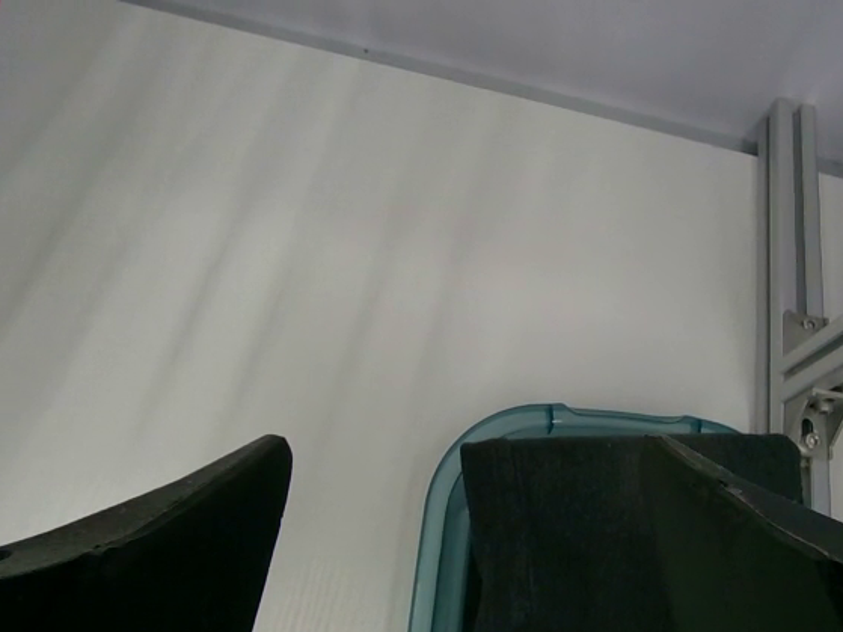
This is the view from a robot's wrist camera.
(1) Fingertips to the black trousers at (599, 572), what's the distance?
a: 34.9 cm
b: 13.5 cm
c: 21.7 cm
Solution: c
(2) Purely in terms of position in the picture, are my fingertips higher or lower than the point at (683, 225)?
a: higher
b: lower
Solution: b
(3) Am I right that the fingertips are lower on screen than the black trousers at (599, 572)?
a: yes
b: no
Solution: b
